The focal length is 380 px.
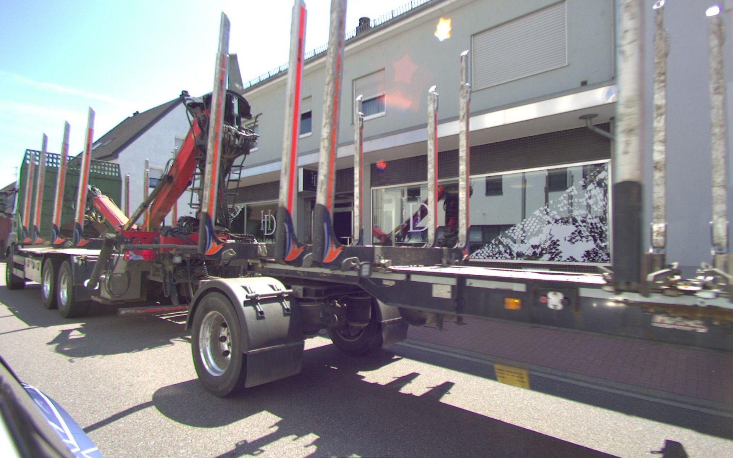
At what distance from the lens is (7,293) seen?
10132 millimetres

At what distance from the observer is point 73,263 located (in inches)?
296

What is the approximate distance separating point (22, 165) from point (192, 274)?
26.2 ft

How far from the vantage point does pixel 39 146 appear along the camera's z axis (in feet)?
33.4

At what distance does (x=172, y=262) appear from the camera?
5.21 meters

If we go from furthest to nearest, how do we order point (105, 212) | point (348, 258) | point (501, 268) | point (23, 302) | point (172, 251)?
point (105, 212)
point (23, 302)
point (172, 251)
point (348, 258)
point (501, 268)

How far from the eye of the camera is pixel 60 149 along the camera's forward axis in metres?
10.6

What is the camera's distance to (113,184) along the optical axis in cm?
1158

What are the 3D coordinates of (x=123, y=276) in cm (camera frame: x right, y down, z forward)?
(-381, 77, 611)

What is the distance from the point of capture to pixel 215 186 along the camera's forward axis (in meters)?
6.31

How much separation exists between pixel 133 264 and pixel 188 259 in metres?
0.91

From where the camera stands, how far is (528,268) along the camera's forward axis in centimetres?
289

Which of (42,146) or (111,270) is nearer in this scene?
(111,270)

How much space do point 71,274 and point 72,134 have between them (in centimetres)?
271

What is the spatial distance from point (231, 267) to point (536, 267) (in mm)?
4609

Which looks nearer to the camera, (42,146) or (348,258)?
(348,258)

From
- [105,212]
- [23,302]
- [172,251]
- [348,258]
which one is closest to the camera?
[348,258]

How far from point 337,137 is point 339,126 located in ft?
0.25

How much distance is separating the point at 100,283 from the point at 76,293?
3.32 feet

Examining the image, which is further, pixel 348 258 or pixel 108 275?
pixel 108 275

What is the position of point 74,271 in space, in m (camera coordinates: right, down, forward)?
(-5.50, 0.82, 7.32)

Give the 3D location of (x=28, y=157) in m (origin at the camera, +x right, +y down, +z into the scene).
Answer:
(-8.74, -1.78, 10.02)

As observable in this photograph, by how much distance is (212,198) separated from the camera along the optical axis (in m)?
6.20
